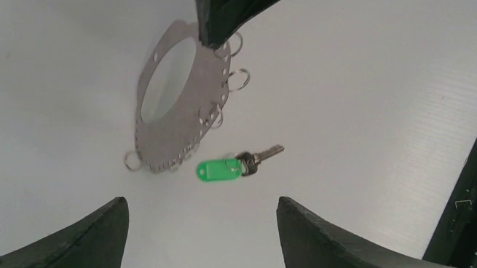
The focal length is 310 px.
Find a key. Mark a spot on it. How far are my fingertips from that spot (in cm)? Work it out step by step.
Where the fingertips would meet: at (202, 203), depth ≈ 14.9 cm
Key: at (252, 160), depth ≈ 32.9 cm
Ahead = object depth - fingertip depth = 32.9 - 14.9 = 18.0 cm
Right of the fingertips ≈ 5.0 cm
Down from the fingertips ≈ -2.3 cm
Distance = √(ahead² + right² + down²) = √(18.0² + 5.0² + (-2.3)²) = 18.8 cm
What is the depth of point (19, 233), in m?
0.392
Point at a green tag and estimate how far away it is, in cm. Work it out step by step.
Pixel: (215, 170)
Edge pixels: (196, 172), (241, 168)
Apparent size = √((241 - 196)² + (172 - 168)²) = 45 px
True size ≈ 4.8 cm
Distance = focal length × true size / apparent size = 310 × 4.8 / 45 = 33.1 cm
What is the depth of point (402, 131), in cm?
30.1
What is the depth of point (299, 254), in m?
0.114
